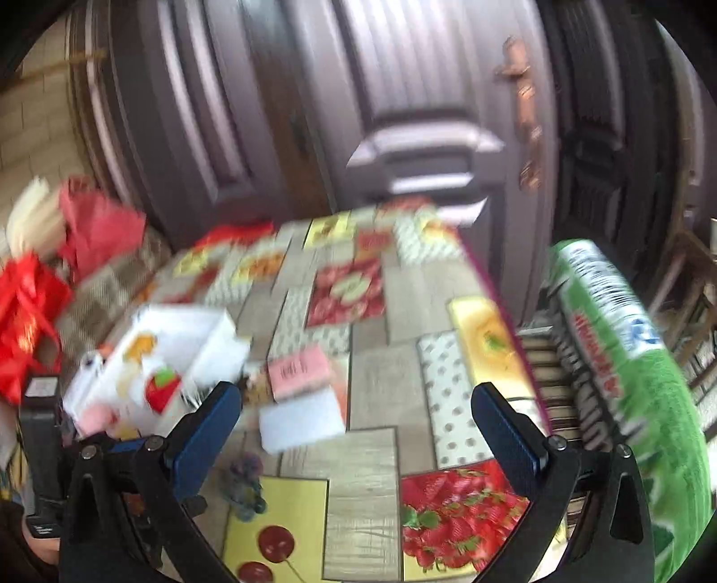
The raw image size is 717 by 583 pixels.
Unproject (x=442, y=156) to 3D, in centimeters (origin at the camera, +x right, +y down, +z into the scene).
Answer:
(27.8, -46.5, 75.7)

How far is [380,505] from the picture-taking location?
19.8 cm

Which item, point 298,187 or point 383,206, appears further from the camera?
point 298,187

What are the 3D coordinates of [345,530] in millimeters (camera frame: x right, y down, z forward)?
(-9, 201, 184)

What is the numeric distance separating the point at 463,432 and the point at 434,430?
2.8cm

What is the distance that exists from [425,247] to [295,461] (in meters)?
0.392

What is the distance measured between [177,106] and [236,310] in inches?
34.46

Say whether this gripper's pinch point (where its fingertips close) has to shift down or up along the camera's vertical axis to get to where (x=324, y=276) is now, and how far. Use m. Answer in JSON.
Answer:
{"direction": "up", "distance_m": 0.086}

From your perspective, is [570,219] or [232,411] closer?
[232,411]

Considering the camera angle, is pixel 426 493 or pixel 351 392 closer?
pixel 426 493

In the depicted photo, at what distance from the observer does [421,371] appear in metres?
0.297

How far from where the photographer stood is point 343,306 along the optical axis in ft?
1.369

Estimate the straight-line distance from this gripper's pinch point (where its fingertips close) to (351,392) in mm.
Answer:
184

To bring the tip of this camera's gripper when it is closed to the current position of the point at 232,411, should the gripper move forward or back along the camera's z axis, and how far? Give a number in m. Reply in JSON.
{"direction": "back", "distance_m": 0.029}

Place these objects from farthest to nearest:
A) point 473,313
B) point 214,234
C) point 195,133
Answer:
point 214,234
point 195,133
point 473,313

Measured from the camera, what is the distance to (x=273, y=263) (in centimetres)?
57.7

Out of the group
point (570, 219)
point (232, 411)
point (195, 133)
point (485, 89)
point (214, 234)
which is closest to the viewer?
point (232, 411)

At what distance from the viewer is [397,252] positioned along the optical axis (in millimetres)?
485

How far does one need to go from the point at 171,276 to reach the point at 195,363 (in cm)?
47.3

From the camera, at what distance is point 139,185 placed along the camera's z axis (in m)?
0.692

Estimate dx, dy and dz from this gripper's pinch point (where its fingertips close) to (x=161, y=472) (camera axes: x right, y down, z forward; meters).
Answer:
(-0.055, 0.010, -0.077)

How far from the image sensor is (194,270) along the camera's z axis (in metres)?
0.651

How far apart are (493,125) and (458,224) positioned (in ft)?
1.253

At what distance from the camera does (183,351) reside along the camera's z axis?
409 mm

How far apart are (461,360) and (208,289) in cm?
52.8

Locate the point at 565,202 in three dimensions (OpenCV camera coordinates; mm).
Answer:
(1368, -657, 1320)

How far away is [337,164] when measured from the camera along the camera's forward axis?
815 millimetres
